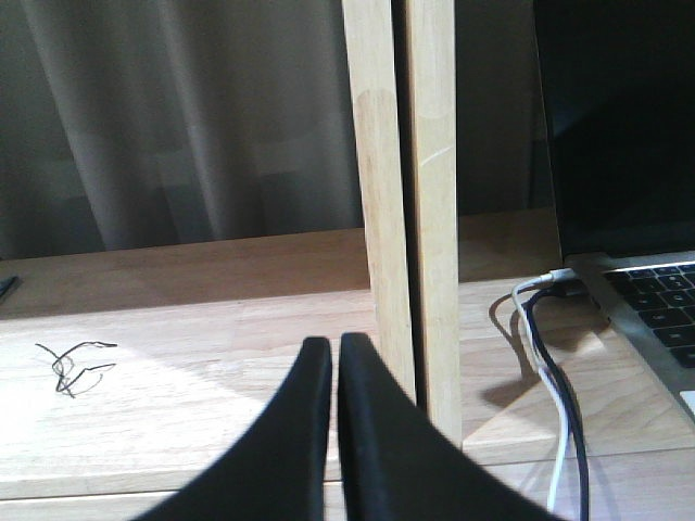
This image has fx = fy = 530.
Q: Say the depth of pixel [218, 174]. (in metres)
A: 0.648
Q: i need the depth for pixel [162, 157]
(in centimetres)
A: 63.9
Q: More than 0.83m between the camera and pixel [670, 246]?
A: Nope.
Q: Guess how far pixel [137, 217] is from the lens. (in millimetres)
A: 665
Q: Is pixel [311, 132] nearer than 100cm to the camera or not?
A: Yep.
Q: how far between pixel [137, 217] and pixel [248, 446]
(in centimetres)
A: 63.5
